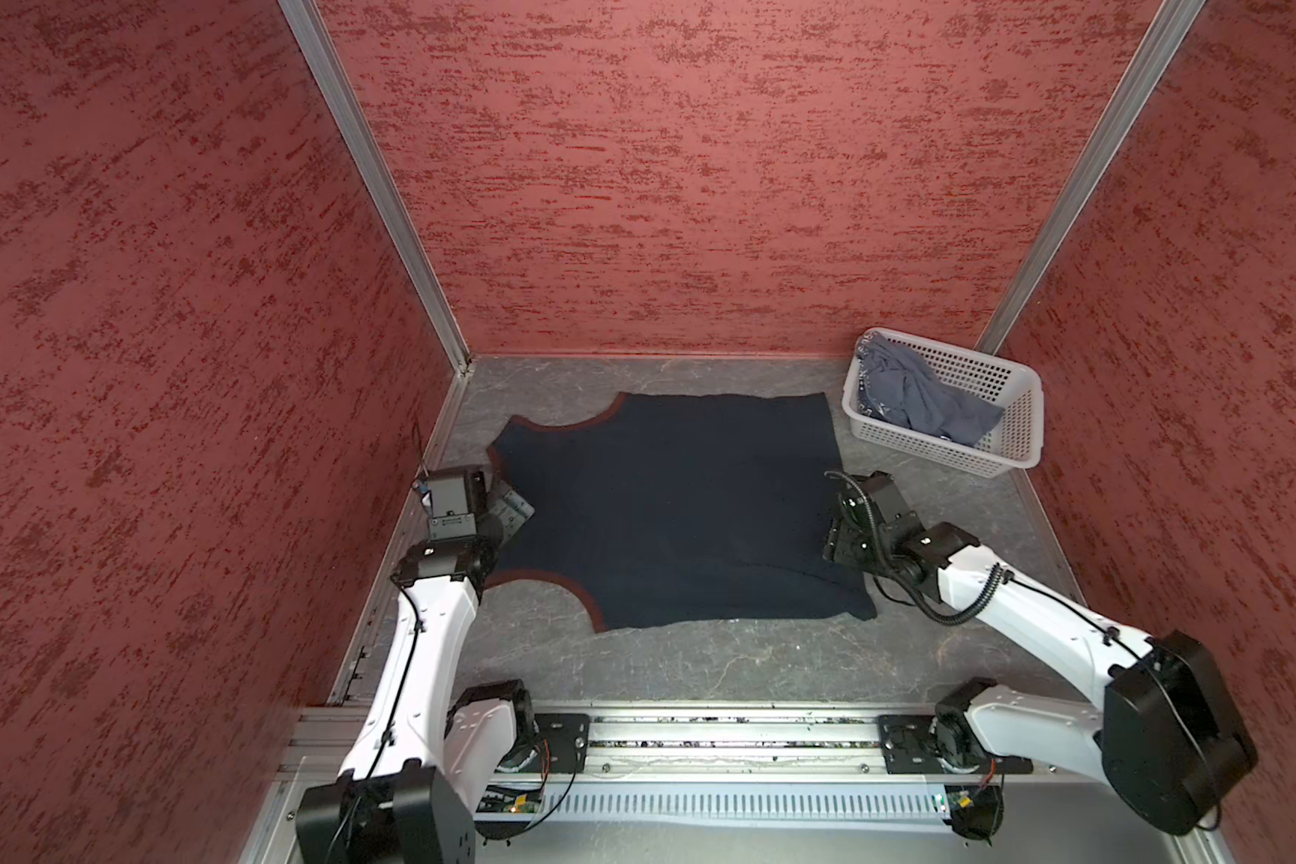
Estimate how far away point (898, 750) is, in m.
0.75
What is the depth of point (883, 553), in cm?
65.0
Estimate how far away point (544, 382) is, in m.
1.20
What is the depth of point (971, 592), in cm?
56.7
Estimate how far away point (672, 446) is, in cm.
107.9
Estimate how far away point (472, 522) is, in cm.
61.7
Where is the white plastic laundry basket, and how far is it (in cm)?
(946, 403), 109.3 cm
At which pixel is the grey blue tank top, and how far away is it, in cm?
(895, 384), 103.7 cm
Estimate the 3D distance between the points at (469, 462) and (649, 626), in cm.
48.7
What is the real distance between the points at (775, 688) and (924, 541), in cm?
35.1
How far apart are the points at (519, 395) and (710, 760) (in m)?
0.78
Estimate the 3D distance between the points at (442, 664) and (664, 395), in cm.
75.9
